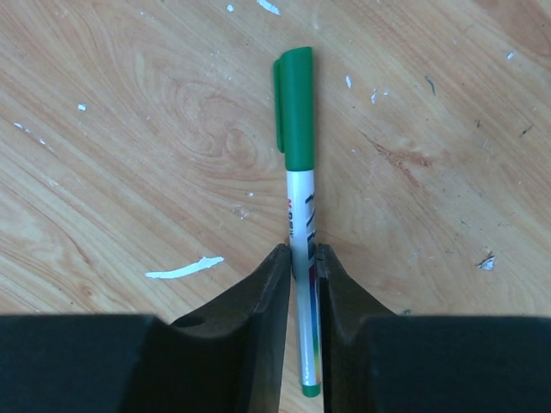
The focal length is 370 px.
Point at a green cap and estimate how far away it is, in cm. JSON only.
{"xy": [295, 64], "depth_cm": 12.6}
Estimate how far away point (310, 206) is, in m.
0.139
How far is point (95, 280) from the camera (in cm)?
15.5
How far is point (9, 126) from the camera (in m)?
0.139
